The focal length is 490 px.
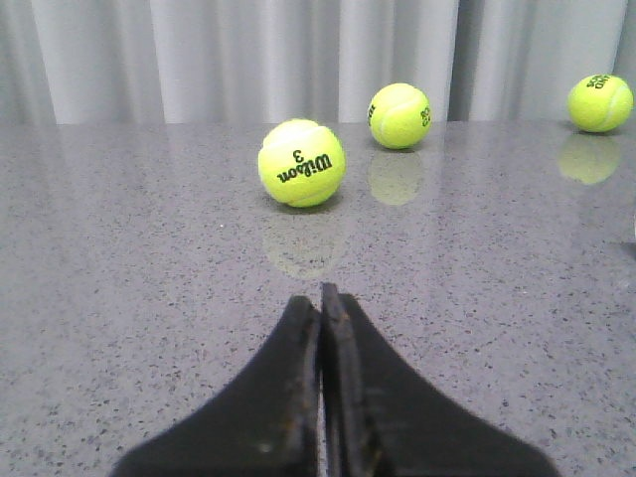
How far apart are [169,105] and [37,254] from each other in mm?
360

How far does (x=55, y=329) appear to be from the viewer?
0.848ft

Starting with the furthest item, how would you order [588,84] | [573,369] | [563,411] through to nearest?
[588,84]
[573,369]
[563,411]

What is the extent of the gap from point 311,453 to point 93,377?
0.188 metres

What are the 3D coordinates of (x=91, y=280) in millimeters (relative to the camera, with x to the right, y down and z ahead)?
(-140, 40, 303)

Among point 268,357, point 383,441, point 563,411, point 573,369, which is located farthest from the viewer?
point 573,369

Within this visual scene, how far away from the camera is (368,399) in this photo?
7.3cm

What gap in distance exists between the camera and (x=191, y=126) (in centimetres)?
65.3

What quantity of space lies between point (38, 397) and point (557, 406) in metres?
0.222

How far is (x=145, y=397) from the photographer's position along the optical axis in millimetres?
214

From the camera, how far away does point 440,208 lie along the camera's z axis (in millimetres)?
389

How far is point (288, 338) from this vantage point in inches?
3.81

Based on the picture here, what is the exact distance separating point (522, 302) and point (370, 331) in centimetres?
20.0

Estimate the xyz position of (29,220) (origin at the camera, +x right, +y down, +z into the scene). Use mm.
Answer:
(-229, 3, 388)

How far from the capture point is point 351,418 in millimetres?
79

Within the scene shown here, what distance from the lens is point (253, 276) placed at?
0.989 ft

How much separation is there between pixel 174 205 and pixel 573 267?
29.9 centimetres

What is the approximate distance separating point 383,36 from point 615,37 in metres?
0.291

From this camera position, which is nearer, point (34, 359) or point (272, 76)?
point (34, 359)

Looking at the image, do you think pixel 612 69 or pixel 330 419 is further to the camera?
pixel 612 69

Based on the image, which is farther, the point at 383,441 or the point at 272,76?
the point at 272,76

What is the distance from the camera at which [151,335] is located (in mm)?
252

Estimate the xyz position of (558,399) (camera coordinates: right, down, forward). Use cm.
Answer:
(10.1, 7.7, 20.6)
